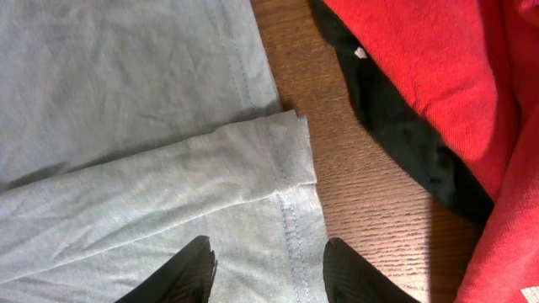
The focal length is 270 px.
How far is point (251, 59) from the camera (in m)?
0.14
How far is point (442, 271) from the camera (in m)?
0.15
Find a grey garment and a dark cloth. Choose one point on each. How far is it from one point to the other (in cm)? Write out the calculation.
Grey garment: at (98, 222), depth ≈ 16.1 cm
Dark cloth: at (402, 133), depth ≈ 13.0 cm
Difference across the image ≈ 17.3 cm
Depth difference = 16.1 − 13.0 = 3.1 cm
Distance = √(difference across the image² + depth difference²) = √(17.3² + 3.1²) = 17.6 cm
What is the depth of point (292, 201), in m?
0.15
